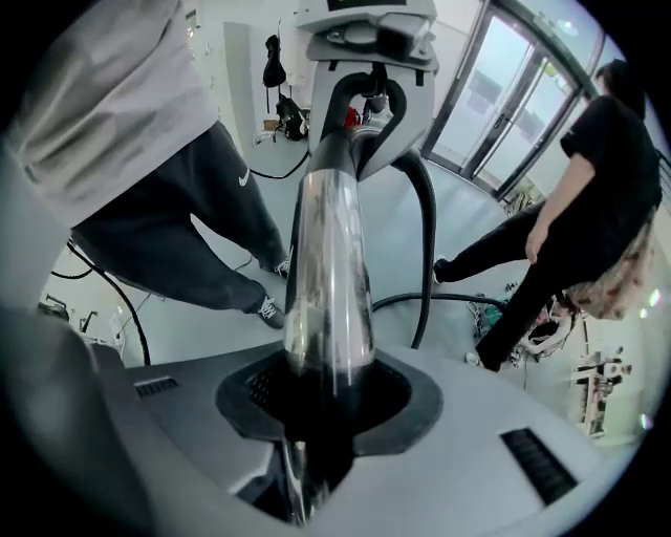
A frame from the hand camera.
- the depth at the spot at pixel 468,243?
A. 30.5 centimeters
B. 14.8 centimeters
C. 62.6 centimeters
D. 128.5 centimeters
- D
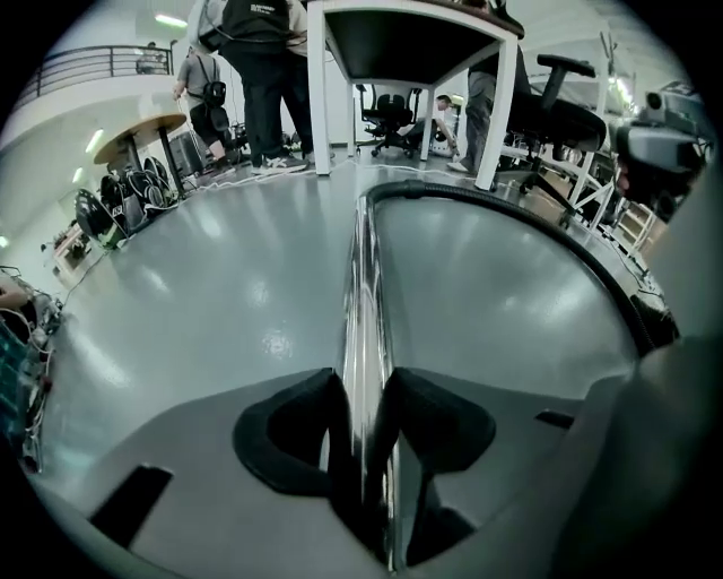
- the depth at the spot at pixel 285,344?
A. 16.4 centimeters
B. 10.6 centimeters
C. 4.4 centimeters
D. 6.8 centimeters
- A
